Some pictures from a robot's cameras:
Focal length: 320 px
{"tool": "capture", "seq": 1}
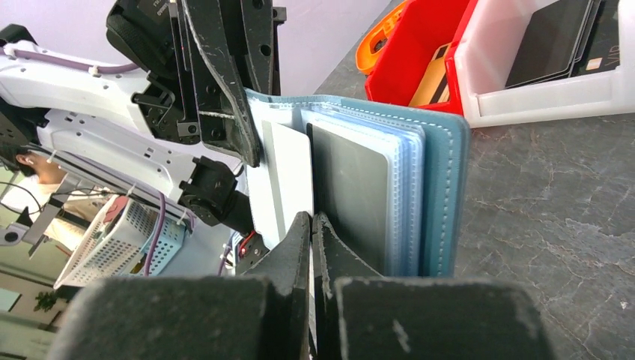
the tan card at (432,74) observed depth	41.3 cm.
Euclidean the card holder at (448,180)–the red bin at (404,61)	36.2 cm.
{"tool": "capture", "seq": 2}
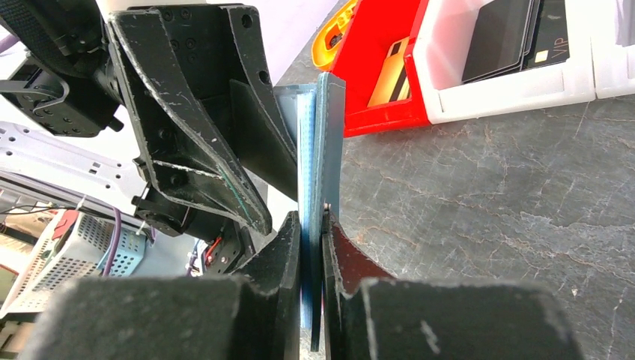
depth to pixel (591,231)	20.4 cm.
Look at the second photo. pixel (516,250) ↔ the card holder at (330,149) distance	18.9 cm.
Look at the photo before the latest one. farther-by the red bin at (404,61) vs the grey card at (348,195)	28.9 cm.
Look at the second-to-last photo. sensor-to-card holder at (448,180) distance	9.0 cm.
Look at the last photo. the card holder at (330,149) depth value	11.5 cm.
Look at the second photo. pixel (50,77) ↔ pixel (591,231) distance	40.1 cm.
